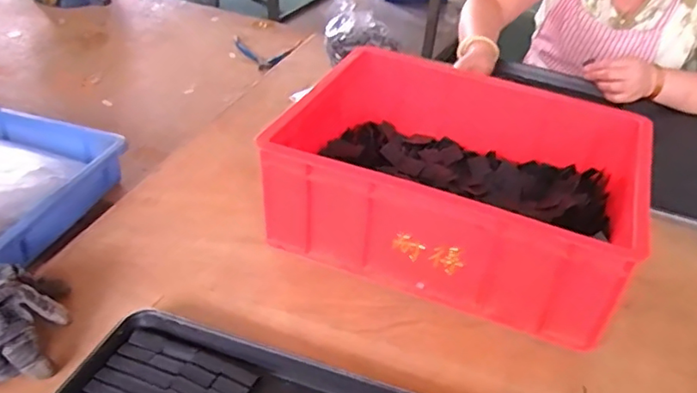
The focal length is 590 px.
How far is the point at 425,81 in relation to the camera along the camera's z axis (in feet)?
2.680

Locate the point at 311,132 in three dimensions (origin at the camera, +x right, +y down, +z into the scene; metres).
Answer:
(-0.043, -0.077, 0.716)

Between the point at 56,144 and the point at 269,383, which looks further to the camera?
the point at 56,144

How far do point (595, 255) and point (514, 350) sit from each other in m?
0.135

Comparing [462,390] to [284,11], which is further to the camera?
[284,11]

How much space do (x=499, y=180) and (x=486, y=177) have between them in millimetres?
18

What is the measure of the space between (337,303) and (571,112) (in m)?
0.396

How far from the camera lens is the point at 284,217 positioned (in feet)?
2.198

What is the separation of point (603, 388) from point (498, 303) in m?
0.133

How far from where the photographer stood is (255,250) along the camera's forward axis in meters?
0.696

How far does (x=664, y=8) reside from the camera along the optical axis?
105.0 cm

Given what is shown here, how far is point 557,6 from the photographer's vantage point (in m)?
1.151

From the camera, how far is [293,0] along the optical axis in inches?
107.32

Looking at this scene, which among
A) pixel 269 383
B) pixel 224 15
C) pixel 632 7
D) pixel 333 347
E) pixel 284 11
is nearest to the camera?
pixel 269 383

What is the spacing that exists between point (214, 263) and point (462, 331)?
0.286 meters

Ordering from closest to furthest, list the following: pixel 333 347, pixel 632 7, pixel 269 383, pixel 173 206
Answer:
pixel 269 383, pixel 333 347, pixel 173 206, pixel 632 7

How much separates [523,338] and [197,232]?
39.1 centimetres

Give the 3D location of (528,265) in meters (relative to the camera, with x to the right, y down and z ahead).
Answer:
(0.179, 0.068, 0.571)

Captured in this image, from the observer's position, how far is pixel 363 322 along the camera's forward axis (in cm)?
62.0

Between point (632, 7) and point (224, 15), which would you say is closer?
point (632, 7)

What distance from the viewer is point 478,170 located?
0.777 metres

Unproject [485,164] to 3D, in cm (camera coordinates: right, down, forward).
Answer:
(18.5, -4.3, 78.6)

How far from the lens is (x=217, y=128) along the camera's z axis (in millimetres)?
905
